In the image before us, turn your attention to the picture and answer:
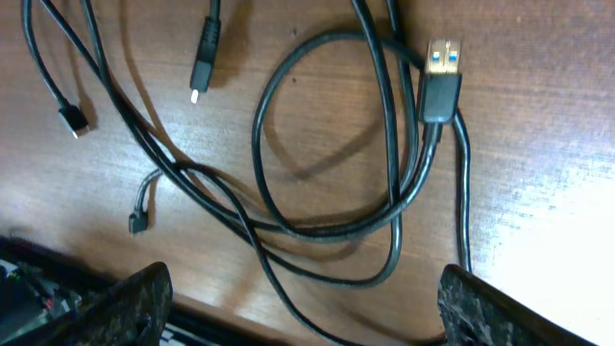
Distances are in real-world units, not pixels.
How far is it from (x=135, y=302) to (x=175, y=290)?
0.289 meters

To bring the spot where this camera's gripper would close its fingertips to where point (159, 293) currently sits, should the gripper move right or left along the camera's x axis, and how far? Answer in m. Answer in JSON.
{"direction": "left", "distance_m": 0.041}

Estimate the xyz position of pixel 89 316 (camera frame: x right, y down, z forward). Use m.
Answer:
(-0.044, 0.030, 0.063)

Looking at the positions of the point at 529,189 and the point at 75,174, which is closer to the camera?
the point at 529,189

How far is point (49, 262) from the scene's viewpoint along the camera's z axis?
0.409m

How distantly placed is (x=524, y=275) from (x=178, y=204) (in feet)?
0.845

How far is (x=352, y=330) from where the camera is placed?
0.825ft

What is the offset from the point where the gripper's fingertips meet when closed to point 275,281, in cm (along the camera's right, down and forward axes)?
(-2.3, 4.9, 14.5)

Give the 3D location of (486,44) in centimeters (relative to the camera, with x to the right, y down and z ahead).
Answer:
(8.4, -5.9, 14.3)

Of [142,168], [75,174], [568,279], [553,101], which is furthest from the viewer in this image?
[75,174]

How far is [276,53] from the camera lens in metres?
0.184

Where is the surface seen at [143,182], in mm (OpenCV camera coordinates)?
(-141, 9, 272)

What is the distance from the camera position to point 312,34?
0.563 ft

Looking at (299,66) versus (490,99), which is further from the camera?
(299,66)

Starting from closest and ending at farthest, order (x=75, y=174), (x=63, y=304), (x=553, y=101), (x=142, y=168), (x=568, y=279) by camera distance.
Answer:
(x=553, y=101), (x=568, y=279), (x=142, y=168), (x=75, y=174), (x=63, y=304)

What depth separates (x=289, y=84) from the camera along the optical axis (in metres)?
0.188

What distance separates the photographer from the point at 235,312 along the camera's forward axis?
1.000 ft

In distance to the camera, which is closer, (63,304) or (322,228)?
(322,228)

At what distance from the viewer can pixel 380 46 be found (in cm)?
15.0

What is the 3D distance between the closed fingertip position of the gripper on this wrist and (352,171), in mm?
111

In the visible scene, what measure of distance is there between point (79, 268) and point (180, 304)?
168mm

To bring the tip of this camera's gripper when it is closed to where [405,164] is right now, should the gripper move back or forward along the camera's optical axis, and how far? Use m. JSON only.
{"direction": "forward", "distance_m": 0.085}

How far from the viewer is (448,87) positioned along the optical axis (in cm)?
12.1

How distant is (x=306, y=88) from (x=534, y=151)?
124mm

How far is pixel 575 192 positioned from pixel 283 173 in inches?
6.35

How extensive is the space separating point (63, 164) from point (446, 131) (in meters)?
0.357

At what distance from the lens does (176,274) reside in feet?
1.040
